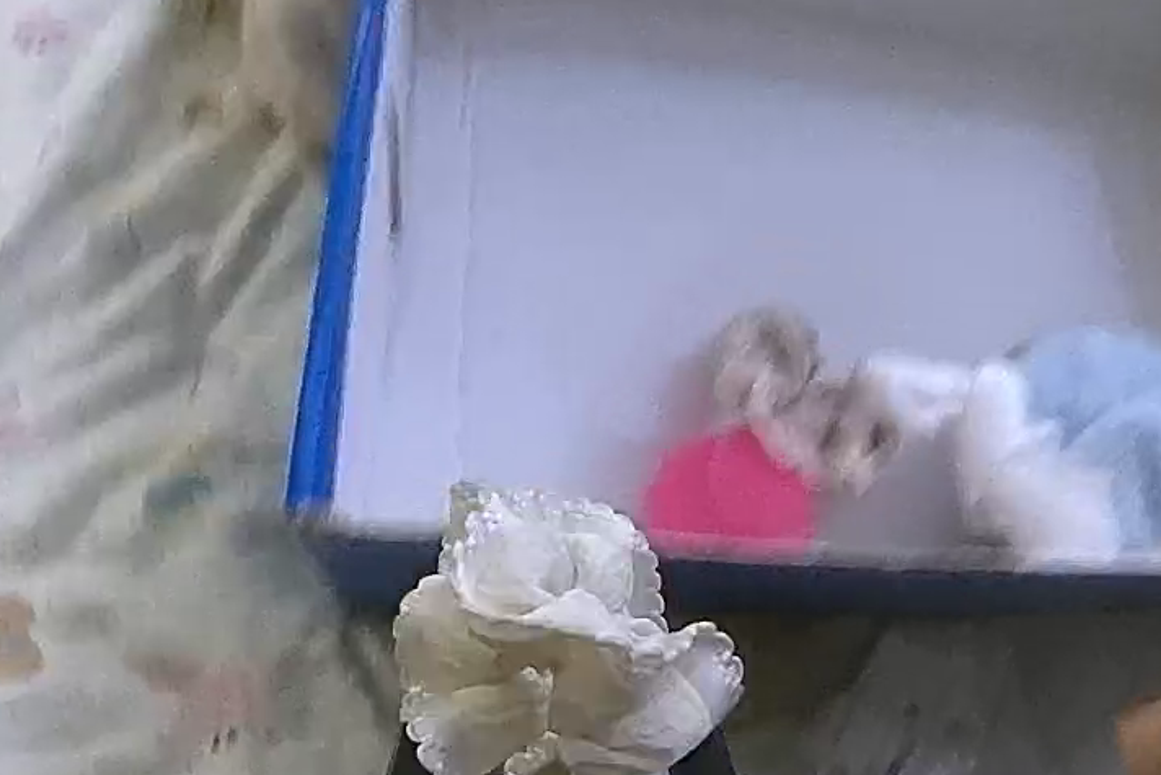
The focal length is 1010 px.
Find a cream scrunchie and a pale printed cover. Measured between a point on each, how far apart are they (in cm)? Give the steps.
Cream scrunchie: at (555, 659), depth ≈ 9.6 cm
Pale printed cover: at (49, 382), depth ≈ 27.4 cm
Offset across the image ≈ 15.8 cm
Depth offset = 27.4 - 9.6 = 17.8 cm
Straight-line distance = √(offset across the image² + depth offset²) = √(15.8² + 17.8²) = 23.8 cm
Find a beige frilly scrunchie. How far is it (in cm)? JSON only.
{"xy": [799, 390], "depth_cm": 24.5}
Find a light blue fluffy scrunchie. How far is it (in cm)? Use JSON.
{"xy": [1142, 431], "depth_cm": 22.4}
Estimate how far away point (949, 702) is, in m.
0.252
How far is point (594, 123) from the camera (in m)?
0.313
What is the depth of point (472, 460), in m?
0.274
